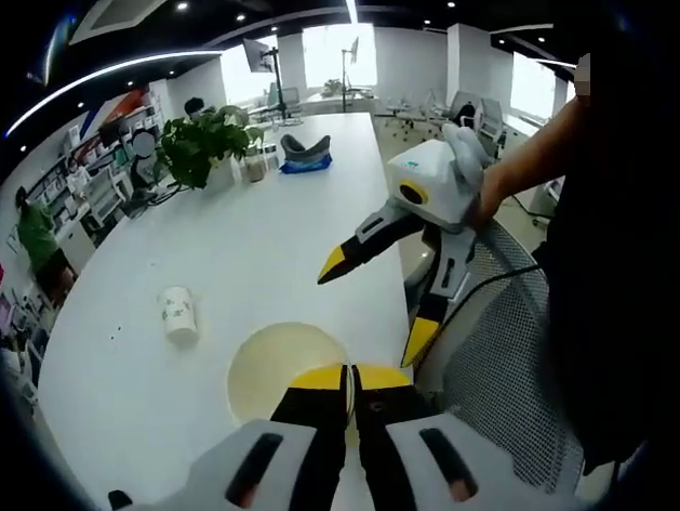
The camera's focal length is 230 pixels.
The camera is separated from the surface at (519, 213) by 175.6 cm.
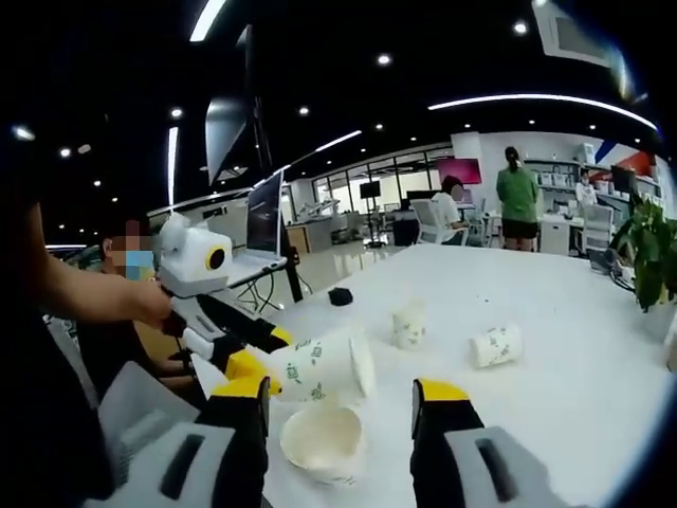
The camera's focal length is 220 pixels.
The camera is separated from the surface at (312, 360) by 16.2 cm.
